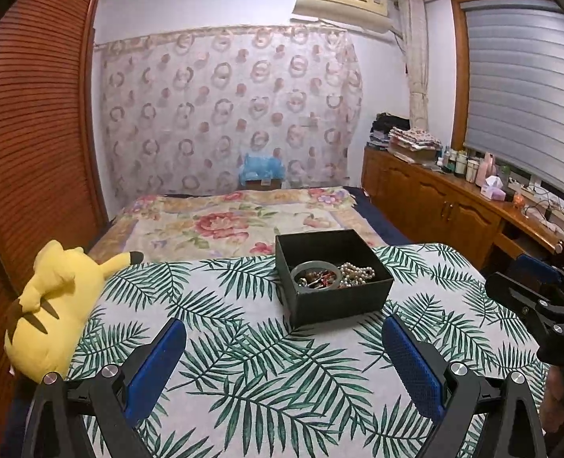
Depth estimate for the palm-leaf cloth at (245, 377), please.
Options: 0.219m | 0.023m | 0.103m | 0.048m
Answer: 0.219m
Is the distance from the camera to the floral bedspread at (245, 222) greater than the distance to the spot at (365, 308)?
Options: Yes | No
Answer: Yes
Can you tell how much farther the camera is from the spot at (197, 104) than from the black open box at (340, 307)?
Options: 3.047m | 1.486m
Answer: 1.486m
how far apart the black open box at (340, 307) and the palm-leaf cloth at (245, 377)
Options: 0.087m | 0.349m | 0.220m | 0.139m
Answer: 0.139m
